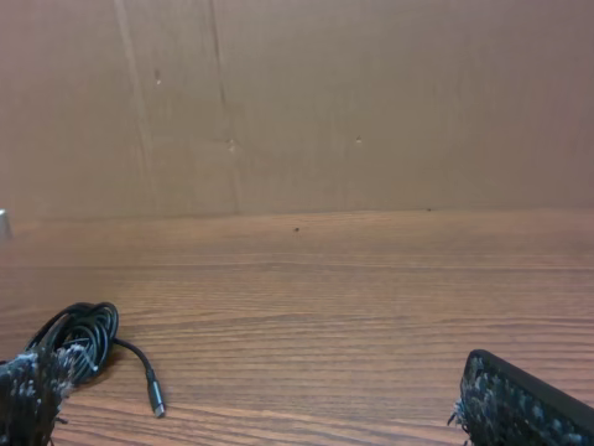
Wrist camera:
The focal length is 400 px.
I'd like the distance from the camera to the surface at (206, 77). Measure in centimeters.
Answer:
57.4 centimeters
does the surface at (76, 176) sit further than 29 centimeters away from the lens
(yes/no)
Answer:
yes
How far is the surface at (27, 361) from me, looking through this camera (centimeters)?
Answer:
7.6 centimeters
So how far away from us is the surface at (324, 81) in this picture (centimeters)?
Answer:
55.9 centimeters
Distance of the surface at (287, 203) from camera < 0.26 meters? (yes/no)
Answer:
no
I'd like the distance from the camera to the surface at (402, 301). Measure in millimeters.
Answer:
419 millimeters
